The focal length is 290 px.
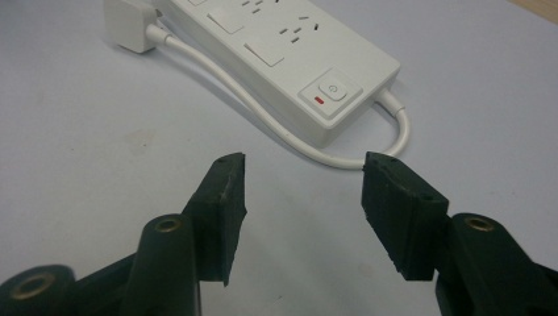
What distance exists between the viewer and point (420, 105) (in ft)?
0.736

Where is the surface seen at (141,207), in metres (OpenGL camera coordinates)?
(-0.084, -0.031, -0.176)

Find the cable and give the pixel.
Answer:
[316,156]

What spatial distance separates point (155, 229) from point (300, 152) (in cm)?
13.6

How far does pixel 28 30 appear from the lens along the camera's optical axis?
0.239 m

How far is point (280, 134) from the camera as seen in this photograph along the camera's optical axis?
19.7cm

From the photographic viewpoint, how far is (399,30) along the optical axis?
26.5 centimetres

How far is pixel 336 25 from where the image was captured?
226 millimetres

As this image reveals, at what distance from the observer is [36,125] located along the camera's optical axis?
0.198 m

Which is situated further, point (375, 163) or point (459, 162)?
point (459, 162)

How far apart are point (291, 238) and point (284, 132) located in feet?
0.231

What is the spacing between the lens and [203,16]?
224 millimetres

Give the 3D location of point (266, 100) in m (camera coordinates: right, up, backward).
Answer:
(-0.009, 0.042, -0.210)

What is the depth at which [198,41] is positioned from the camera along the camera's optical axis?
0.778 ft

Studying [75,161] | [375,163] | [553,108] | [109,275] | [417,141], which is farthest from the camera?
[553,108]

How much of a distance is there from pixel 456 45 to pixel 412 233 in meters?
0.256

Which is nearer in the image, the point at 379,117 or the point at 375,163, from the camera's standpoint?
the point at 375,163

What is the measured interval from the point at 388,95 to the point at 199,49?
0.157m
